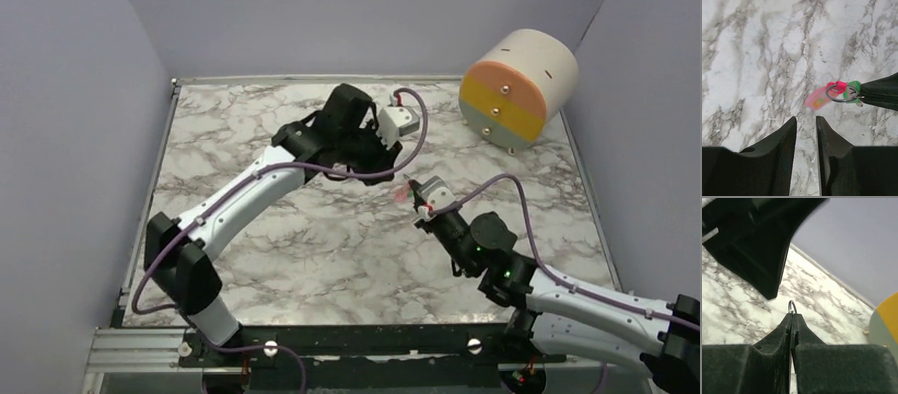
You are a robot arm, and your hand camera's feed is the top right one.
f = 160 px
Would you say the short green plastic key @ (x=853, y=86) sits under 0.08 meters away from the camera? no
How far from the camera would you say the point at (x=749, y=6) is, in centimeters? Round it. Depth: 38 centimeters.
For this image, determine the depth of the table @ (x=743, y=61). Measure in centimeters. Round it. 37 centimeters, roughly.
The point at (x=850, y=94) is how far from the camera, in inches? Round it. That's 6 inches.
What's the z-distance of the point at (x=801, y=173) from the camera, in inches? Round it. About 14 inches from the camera.
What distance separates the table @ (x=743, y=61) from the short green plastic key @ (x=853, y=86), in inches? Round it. About 12 inches, straight-line.
